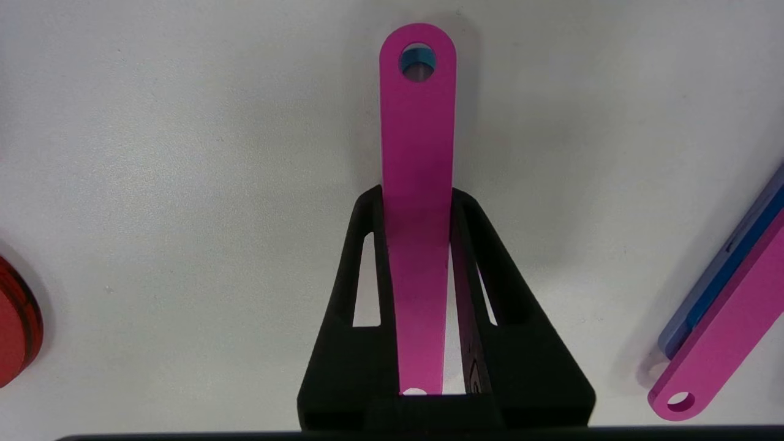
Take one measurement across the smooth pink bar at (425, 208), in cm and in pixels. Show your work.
True size ≈ 1.8 cm
Edge pixels: (384, 208), (450, 208)
Size in pixels = 450 - 384 = 66 px
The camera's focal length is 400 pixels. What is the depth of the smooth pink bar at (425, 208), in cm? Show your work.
Distance = focal length × true size / size in pixels = 400 × 1.8 / 66 = 10.9 cm
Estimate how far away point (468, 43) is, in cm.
10.8
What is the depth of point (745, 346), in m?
0.131
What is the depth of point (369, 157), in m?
0.121
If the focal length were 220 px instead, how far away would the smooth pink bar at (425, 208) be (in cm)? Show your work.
Distance = focal length × true size / size in pixels = 220 × 1.8 / 66 = 6.0 cm
